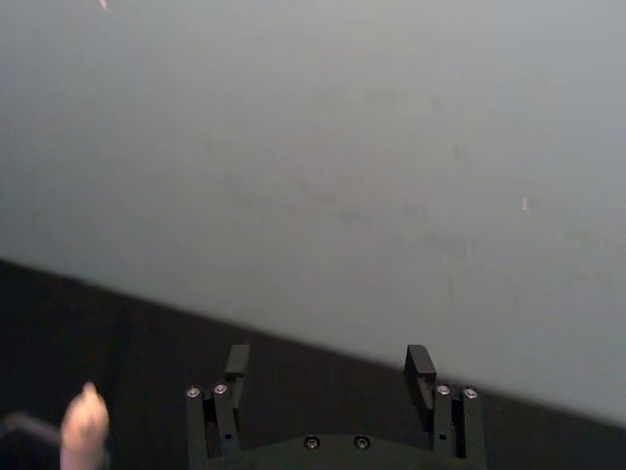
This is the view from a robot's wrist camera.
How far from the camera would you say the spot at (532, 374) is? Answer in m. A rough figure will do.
0.40 m
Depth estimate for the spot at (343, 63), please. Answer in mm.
350 mm
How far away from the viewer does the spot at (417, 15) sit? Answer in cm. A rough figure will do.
32 cm
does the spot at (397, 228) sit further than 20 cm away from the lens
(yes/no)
yes
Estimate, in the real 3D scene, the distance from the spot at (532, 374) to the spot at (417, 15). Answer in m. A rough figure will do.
0.37 m
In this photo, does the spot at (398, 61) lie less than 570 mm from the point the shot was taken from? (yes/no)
yes
